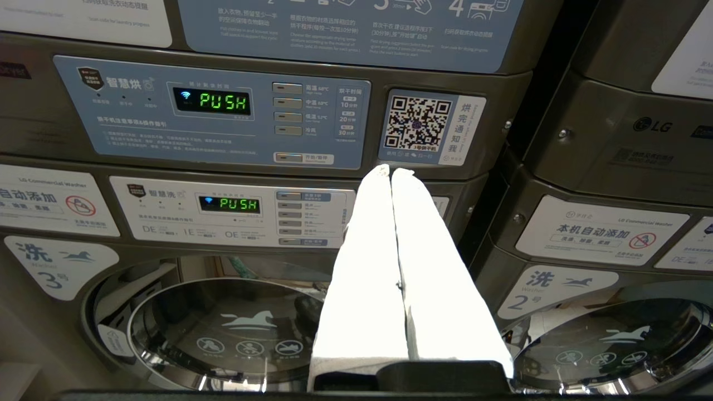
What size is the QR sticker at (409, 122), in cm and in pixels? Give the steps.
Physical size ≈ 6.1 cm
Endpoints: (388, 120), (445, 128)
Apparent size = √((445 − 388)² + (128 − 120)²) = 58 px
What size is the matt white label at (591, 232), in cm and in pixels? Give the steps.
Physical size ≈ 19.2 cm
Endpoints: (528, 224), (664, 242)
Apparent size = √((664 − 528)² + (242 − 224)²) = 137 px
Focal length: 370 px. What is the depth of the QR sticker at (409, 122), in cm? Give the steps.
Distance = focal length × physical size / apparent size = 370 × 6.1 / 58 = 38.9 cm
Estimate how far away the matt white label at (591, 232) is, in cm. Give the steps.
Distance = focal length × physical size / apparent size = 370 × 19.2 / 137 = 51.9 cm
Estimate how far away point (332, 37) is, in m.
0.316
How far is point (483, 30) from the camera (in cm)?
32.6
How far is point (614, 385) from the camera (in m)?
0.844
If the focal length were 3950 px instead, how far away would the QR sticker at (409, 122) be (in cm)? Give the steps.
Distance = focal length × physical size / apparent size = 3950 × 6.1 / 58 = 415.4 cm
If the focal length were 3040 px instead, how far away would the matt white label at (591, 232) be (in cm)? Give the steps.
Distance = focal length × physical size / apparent size = 3040 × 19.2 / 137 = 426.0 cm
